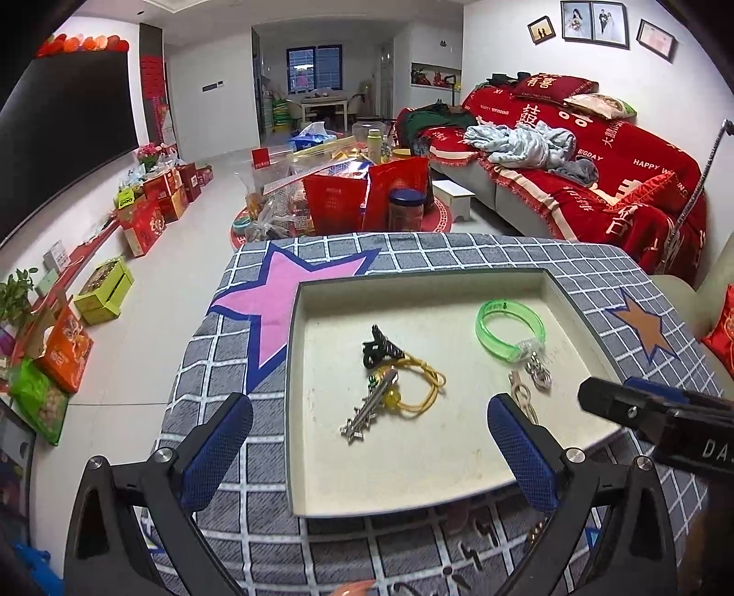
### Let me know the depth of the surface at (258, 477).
16.8 cm.

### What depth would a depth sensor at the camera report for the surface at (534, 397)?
21.0 cm.

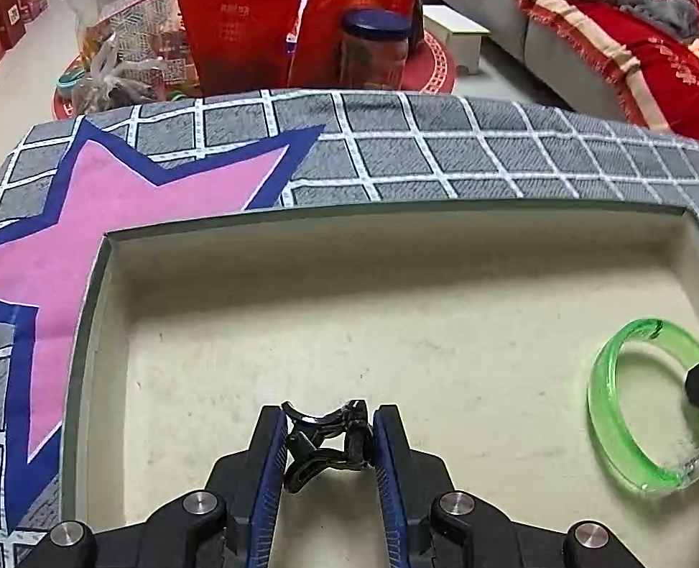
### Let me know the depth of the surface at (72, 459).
10.0 cm.

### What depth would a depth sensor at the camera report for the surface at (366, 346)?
16.3 cm.

